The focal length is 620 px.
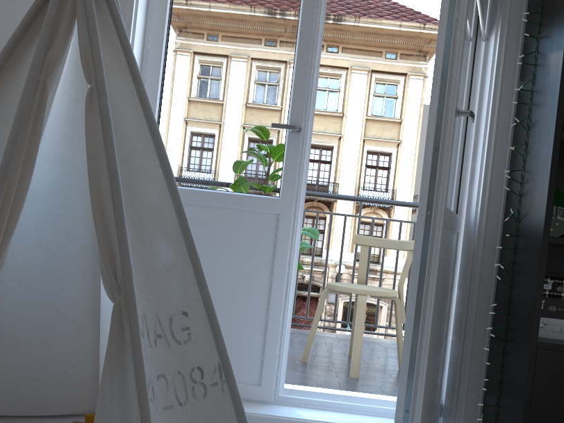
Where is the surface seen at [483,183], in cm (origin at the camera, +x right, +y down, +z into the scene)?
(70, -10, 214)

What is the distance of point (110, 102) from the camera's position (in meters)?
1.49

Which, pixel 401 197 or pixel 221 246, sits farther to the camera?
pixel 401 197

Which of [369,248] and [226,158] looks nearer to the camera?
[226,158]

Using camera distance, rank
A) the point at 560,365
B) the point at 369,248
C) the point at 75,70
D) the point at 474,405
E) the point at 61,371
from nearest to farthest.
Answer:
1. the point at 75,70
2. the point at 560,365
3. the point at 61,371
4. the point at 474,405
5. the point at 369,248

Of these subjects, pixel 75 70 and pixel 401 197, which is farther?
pixel 401 197

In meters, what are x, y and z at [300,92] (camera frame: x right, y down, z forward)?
(0.07, -0.44, 2.32)

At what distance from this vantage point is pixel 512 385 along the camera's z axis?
1850 millimetres

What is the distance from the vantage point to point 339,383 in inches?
113

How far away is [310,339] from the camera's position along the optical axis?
10.6ft

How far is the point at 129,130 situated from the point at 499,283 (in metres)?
1.32

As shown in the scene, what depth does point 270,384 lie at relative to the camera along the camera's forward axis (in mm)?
2277

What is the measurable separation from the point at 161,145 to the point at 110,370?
56 centimetres

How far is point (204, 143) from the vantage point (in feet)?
7.64

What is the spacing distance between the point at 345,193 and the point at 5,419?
2290 cm

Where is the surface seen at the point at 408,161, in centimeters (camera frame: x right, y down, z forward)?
(501, -197, 2457)

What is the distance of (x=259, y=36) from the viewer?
2.34 meters

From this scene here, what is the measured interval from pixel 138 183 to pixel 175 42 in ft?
3.39

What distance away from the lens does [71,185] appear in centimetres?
174

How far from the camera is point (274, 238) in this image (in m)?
2.30

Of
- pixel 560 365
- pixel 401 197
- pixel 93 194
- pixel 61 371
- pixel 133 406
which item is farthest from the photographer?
pixel 401 197

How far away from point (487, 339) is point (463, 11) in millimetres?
1081

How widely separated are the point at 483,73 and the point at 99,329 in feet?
5.30
